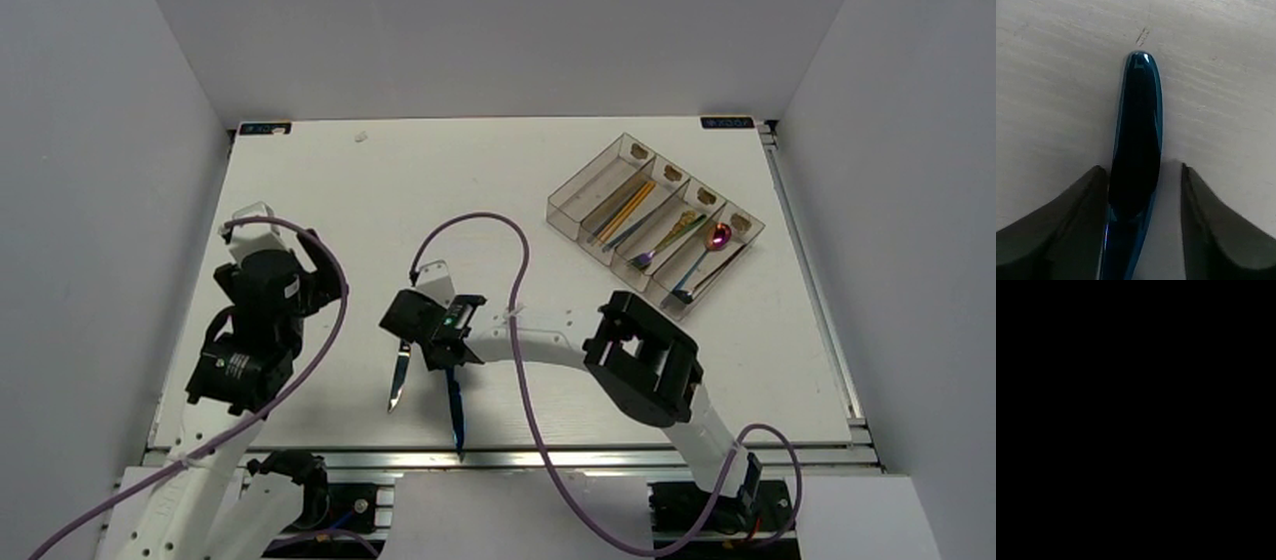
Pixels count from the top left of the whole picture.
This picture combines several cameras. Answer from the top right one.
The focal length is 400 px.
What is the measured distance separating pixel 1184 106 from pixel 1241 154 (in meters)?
0.029

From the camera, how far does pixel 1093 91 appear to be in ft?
0.463

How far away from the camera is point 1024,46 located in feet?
0.447

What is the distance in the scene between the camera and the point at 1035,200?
0.154 m

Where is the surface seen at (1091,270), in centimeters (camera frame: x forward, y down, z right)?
(11.3, 3.6, -1.2)

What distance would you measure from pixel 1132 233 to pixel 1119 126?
0.138 ft

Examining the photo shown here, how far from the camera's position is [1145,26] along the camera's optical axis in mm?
134

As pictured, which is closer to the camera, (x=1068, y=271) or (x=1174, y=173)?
(x=1068, y=271)

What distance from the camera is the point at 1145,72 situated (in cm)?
13.5

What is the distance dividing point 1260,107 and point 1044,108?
0.077 metres

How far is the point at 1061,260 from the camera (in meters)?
0.079

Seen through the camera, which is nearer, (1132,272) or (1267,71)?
(1267,71)

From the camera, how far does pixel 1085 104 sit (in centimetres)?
14.2

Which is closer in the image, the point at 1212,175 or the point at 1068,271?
the point at 1068,271

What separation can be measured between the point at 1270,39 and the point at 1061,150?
84mm

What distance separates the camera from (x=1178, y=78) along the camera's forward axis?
5.48 inches

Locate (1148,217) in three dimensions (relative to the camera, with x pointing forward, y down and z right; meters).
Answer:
(0.154, 0.030, 0.005)
